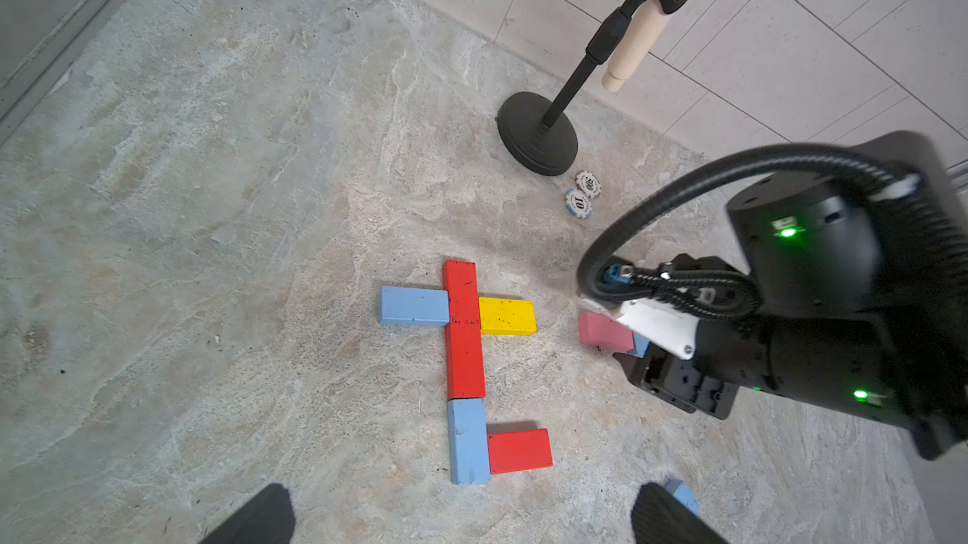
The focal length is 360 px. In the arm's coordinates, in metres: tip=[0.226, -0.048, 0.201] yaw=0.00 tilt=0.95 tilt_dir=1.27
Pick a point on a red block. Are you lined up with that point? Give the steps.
Red block: pixel (520, 451)
Where the gripper would land if lowered vertically: (361, 473)
Gap right in the picture ≈ 0.126 m
Gap up in the picture ≈ 0.013 m
Picture right, in the arm's axes = (cos(yaw), sin(yaw)) = (cos(0.00), sin(0.00)) = (1.000, 0.000)
Picture up, in the arm's axes = (-sin(yaw), cos(yaw)) = (0.000, 1.000)
Move = gap right · picture right + gap up · picture up = 0.126 · (1.000, 0.000) + 0.013 · (0.000, 1.000) = (0.126, 0.013) m
Target = tip + move = (0.226, -0.048) + (0.126, 0.013) = (0.352, -0.035) m
Distance to move = √(0.126² + 0.013²) = 0.127 m
Lined up (within 0.02 m)? 0.127 ≥ 0.02, so no
